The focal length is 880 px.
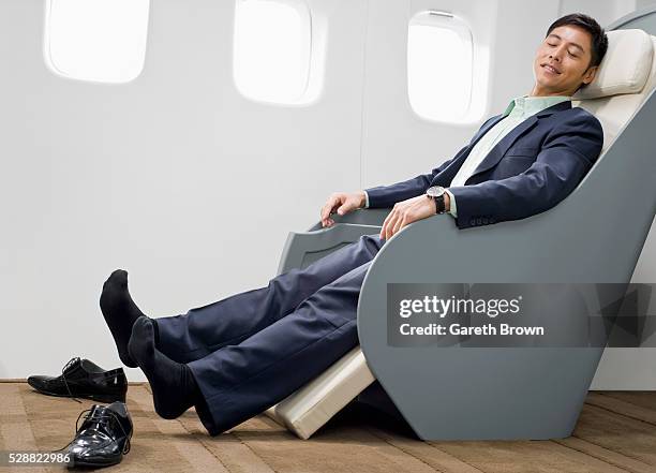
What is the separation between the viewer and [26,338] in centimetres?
277

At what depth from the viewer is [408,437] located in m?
2.05

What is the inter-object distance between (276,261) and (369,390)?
990 mm

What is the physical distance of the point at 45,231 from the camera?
277 centimetres

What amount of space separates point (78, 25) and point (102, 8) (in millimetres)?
102

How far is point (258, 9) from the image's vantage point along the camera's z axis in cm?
322

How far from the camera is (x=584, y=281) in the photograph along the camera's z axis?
6.74ft

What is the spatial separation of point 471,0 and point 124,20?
1.29 metres

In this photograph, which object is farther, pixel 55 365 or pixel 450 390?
pixel 55 365

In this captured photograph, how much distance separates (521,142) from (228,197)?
1.12 meters

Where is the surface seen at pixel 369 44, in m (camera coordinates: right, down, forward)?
(0.15, -0.68, 3.12)

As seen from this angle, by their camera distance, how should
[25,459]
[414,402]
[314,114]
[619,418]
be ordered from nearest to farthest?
[25,459] < [414,402] < [619,418] < [314,114]

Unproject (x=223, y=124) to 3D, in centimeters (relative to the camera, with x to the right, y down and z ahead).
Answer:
(-35, -37, 297)

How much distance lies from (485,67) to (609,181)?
1.41 m

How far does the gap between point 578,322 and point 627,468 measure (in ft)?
1.14

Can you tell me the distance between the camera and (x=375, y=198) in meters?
2.52

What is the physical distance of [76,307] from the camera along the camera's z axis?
282 centimetres

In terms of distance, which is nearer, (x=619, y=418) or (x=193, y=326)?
(x=193, y=326)

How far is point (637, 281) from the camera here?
10.3 ft

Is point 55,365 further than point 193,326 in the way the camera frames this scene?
Yes

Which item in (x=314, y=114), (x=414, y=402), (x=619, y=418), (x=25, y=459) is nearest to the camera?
(x=25, y=459)

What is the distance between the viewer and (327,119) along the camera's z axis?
10.1ft

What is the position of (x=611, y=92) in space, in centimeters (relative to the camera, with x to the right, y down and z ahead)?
(74, -37, 230)
